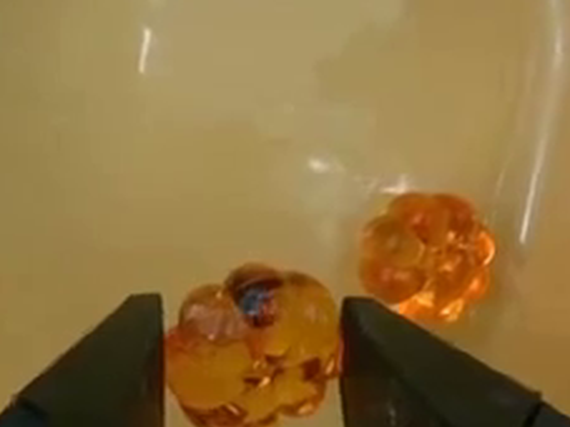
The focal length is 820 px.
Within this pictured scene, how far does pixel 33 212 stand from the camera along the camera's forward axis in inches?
5.50

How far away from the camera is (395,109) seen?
0.148 meters

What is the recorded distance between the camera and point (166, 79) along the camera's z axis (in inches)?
5.62

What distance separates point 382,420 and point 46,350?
2.85 inches

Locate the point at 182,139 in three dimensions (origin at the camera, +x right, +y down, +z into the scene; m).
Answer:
(-0.019, -0.013, 0.143)

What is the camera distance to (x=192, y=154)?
14.4cm

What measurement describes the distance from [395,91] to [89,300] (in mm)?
66

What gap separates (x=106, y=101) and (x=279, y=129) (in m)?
0.031

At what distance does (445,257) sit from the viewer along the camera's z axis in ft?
0.463

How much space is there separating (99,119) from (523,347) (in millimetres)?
84

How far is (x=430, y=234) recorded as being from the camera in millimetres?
141

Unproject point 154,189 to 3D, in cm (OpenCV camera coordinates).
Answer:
(-2.3, -0.4, 14.3)

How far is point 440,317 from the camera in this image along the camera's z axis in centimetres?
14.4

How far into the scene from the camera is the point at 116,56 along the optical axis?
0.464 ft

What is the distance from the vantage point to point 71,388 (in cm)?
7.6

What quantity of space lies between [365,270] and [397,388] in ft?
0.196

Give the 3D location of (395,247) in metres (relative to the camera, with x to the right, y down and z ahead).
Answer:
(0.018, 0.006, 0.142)

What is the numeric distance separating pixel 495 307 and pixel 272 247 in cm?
4.0
